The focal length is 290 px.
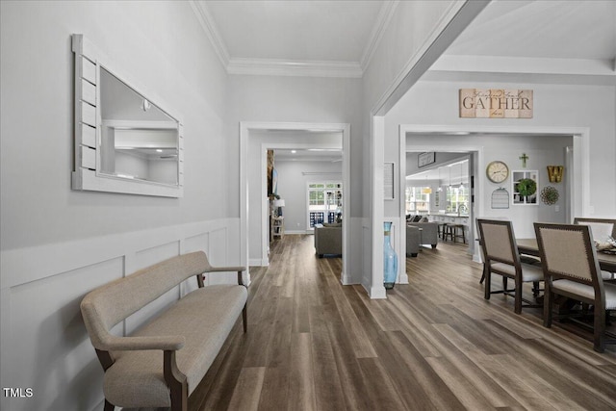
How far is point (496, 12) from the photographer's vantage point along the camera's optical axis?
2.70 metres

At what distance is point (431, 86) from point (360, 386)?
13.5ft

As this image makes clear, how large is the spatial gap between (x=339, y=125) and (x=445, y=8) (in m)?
2.35

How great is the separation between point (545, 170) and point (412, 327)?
5625mm

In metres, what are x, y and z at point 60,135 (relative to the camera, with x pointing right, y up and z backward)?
(-1.04, 0.30, -1.21)

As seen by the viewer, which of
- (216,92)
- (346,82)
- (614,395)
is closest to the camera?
(614,395)

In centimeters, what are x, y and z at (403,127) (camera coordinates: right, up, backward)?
(143, 117, -429)

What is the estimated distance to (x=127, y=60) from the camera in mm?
1668

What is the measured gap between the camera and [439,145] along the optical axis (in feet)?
19.1

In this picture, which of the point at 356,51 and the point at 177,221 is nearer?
the point at 177,221

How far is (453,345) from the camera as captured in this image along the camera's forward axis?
2.31 metres

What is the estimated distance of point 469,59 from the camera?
3.48m

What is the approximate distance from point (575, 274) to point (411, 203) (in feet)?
37.5

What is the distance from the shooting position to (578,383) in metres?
1.81

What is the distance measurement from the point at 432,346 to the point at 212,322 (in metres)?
1.73

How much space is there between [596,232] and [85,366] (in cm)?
493

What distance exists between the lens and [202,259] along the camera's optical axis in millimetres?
2551

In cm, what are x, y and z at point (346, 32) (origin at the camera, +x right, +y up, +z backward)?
(43, 196, -325)

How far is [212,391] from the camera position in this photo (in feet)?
5.72

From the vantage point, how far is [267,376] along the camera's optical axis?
74.2 inches

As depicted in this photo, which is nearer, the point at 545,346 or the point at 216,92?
the point at 545,346

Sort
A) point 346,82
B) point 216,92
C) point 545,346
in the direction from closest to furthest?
point 545,346 < point 216,92 < point 346,82
